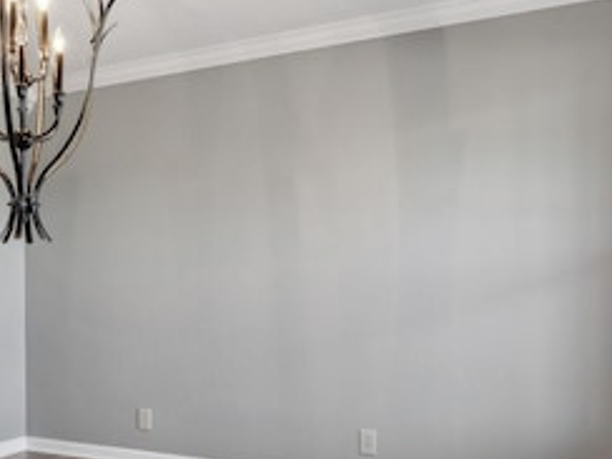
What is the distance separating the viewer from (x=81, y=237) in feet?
16.7

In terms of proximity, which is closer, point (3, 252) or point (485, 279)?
point (485, 279)

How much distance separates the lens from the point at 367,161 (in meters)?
4.49

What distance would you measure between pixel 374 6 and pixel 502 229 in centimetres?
131

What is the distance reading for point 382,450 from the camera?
171 inches

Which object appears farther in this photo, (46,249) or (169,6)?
(46,249)

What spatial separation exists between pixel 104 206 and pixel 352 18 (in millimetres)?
1911

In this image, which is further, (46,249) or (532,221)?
(46,249)

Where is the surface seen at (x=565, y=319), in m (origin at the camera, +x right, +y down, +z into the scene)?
(1.19, 0.45, 4.09)

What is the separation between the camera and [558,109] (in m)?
4.20

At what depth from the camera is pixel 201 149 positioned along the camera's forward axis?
4.84 m

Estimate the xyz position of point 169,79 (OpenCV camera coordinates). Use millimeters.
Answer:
(-882, -949, 4950)

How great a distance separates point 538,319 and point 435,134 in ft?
3.51

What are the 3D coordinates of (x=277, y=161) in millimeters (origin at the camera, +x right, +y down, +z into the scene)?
(-197, -386, 4666)

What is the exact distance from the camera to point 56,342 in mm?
5057

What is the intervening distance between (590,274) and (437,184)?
0.83m

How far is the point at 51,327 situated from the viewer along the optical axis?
508 cm

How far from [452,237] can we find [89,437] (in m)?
2.61

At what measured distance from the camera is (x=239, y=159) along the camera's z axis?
187 inches

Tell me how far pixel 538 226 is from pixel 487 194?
284 mm

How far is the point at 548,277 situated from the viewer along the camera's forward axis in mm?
4142
